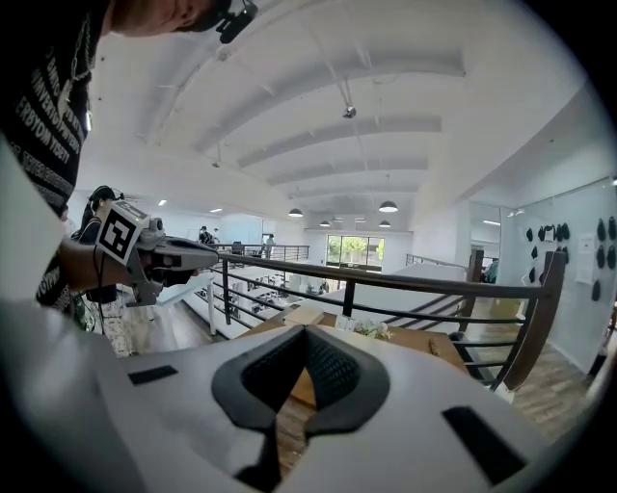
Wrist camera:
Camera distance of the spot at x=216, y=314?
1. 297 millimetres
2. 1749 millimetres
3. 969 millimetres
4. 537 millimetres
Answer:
2. 1749 millimetres
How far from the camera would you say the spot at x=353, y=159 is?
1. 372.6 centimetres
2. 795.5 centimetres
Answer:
1. 372.6 centimetres
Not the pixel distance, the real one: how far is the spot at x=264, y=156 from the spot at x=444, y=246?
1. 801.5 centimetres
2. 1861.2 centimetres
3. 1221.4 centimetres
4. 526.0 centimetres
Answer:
4. 526.0 centimetres
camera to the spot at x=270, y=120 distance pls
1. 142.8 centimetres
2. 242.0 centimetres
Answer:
2. 242.0 centimetres
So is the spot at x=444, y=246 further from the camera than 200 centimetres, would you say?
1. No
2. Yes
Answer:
2. Yes
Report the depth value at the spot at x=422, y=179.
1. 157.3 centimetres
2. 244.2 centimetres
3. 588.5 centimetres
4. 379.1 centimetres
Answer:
4. 379.1 centimetres
